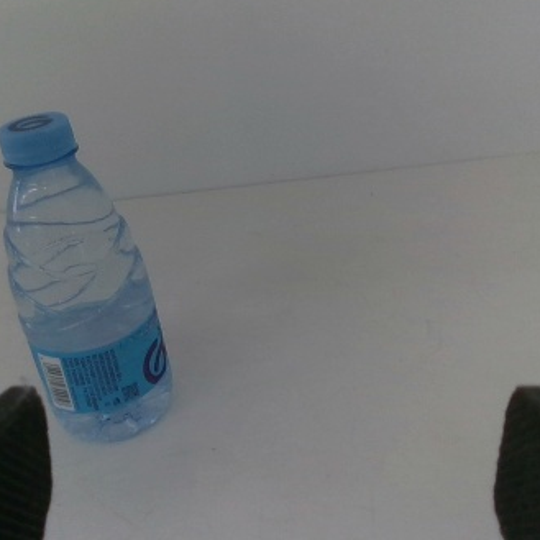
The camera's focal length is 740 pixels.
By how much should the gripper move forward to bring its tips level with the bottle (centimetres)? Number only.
21.2
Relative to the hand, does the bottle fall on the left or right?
left
